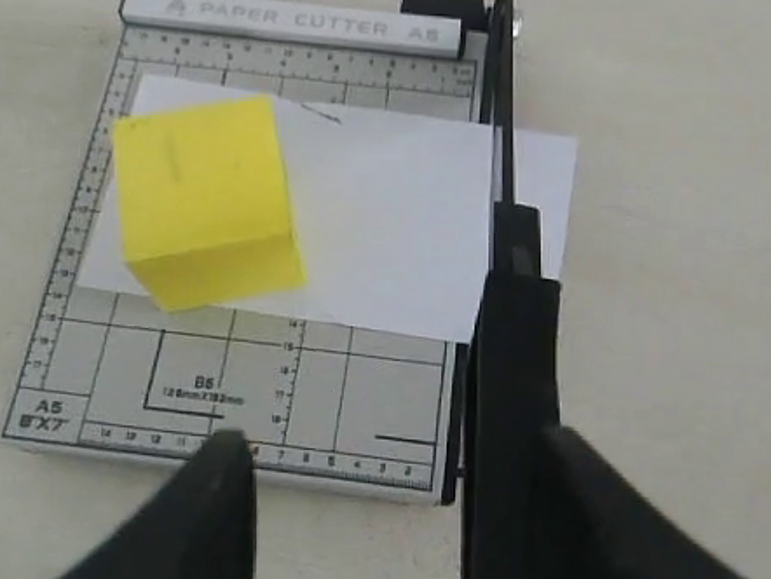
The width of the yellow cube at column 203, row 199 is 60 mm.
